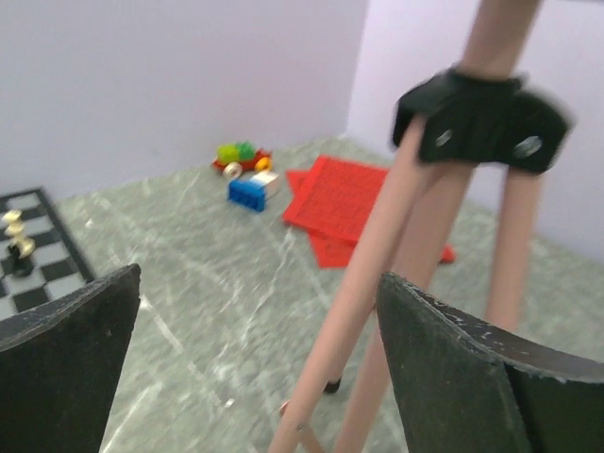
Prompt: Is it more than 20 inches from the camera to the point at column 489, row 215?
Response: yes

Prompt: How far is the point at column 276, row 220 from me, looking through this camera (inches)?
Response: ~25.3 inches

Prompt: how much behind the point at column 177, row 280 is the point at column 325, row 24
Measure in inches.
Response: ~12.1 inches

Prompt: How much distance separates the camera from the point at column 378, row 130 (inches)?
Response: ~36.7 inches

Prompt: depth of the point at column 241, row 310
Measure in inches.
Response: ~18.6 inches

Prompt: How far is the point at column 278, row 97 from me, looking through this camera (inches)?
Response: ~32.3 inches

